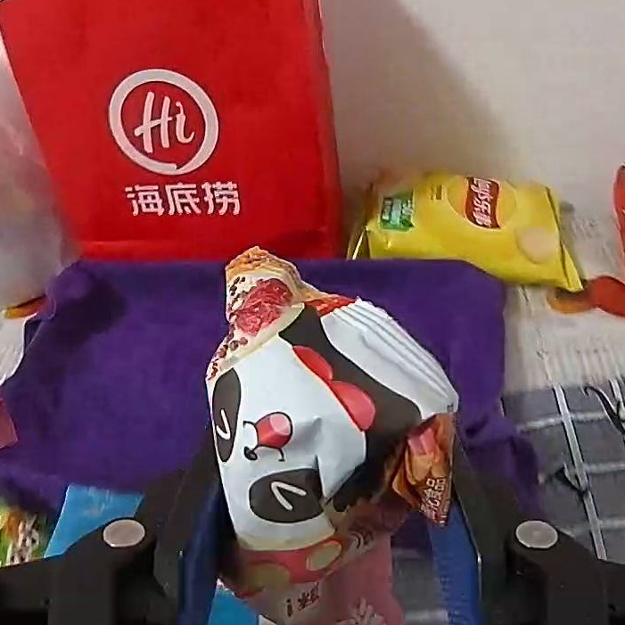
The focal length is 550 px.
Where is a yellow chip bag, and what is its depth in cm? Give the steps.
Position in the image: (499, 226)
Opposite edges: (366, 212), (563, 238)
Apparent size = sqrt((563 - 366)^2 + (238 - 212)^2) = 199 px
True size ≈ 16.6 cm
Depth = focal length * true size / apparent size = 550 * 16.6 / 199 = 45.9 cm
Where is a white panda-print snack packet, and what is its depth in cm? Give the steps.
Position in the image: (331, 410)
Opposite edges: (215, 444), (450, 489)
Apparent size = sqrt((450 - 215)^2 + (489 - 444)^2) = 239 px
True size ≈ 4.1 cm
Depth = focal length * true size / apparent size = 550 * 4.1 / 239 = 9.4 cm
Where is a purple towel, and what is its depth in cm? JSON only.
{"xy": [103, 394], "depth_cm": 37.6}
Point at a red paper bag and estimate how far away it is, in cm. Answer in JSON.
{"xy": [173, 72], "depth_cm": 33.6}
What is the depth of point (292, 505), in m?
0.085
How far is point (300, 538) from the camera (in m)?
0.086
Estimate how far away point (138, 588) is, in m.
0.069
